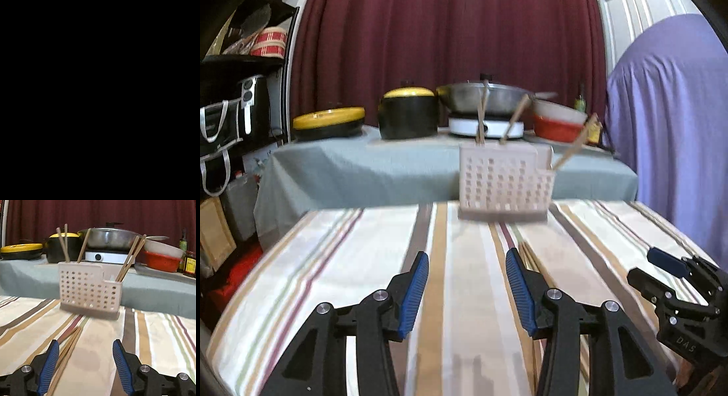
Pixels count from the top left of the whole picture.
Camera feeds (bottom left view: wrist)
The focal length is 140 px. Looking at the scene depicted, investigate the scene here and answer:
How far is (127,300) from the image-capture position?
0.515 m

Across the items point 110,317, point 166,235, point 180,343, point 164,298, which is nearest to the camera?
point 180,343

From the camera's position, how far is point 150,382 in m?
0.062

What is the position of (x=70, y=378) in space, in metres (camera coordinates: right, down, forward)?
(-0.039, 0.121, 0.175)

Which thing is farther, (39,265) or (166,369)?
(39,265)

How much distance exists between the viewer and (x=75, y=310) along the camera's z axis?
15.74 inches

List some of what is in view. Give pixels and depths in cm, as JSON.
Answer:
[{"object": "striped table", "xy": [163, 343], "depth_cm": 27.7}]

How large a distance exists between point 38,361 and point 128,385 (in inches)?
2.41

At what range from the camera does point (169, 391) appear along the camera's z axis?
61mm

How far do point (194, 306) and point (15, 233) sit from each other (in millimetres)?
1461

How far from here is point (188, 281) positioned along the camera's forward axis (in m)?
0.525

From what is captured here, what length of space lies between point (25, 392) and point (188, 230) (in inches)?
44.88

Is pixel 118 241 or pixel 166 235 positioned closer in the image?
pixel 118 241

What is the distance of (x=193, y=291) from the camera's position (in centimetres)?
46.5

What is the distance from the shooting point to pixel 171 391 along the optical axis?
0.199ft

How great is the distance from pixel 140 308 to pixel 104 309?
20.2cm

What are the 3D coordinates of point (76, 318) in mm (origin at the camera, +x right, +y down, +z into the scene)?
(-59, 56, 371)

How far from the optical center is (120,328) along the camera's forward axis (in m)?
0.336
